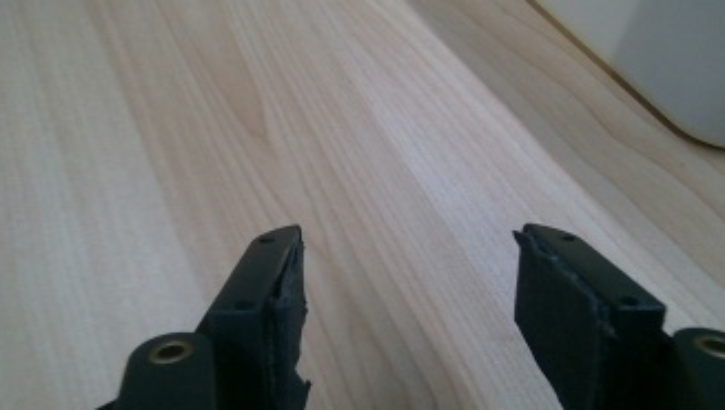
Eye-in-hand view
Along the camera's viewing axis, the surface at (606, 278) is 2.9in out.
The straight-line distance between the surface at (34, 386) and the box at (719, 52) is 8.4in.
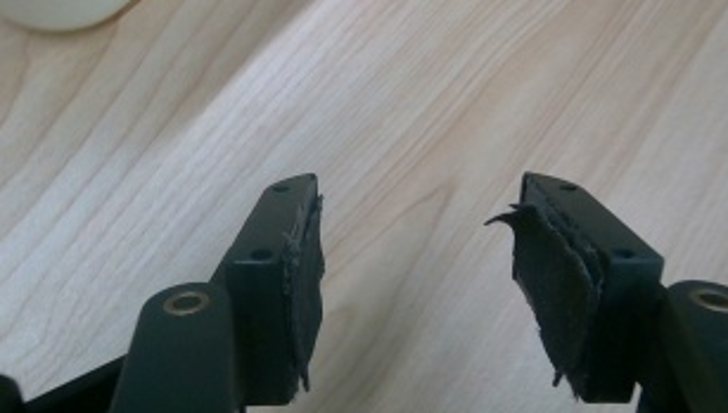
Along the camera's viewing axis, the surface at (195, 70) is 6.5in out.
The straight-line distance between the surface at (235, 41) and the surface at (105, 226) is 2.8in.
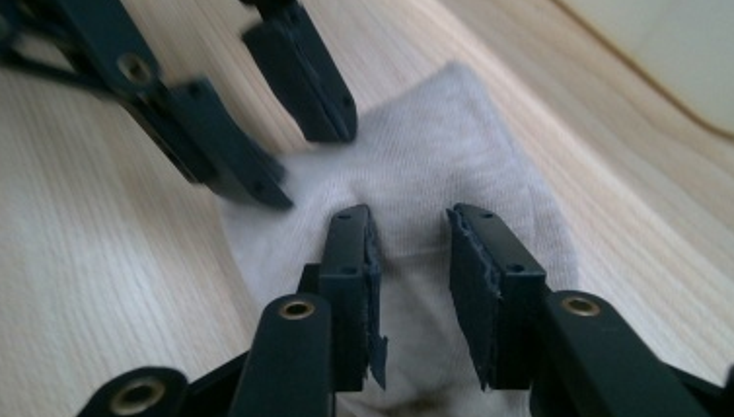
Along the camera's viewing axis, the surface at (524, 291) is 2.6in out.
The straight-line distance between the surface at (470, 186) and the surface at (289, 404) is 2.4in.
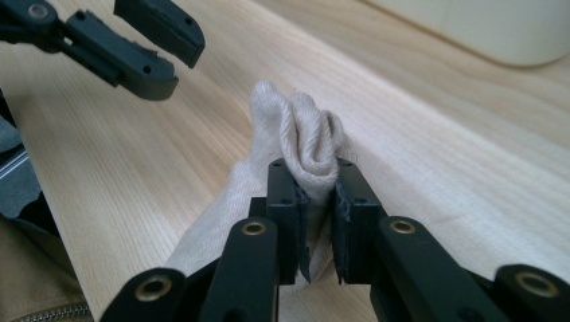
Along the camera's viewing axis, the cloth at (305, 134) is 3.6in out.
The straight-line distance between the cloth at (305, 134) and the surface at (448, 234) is 3.3in.
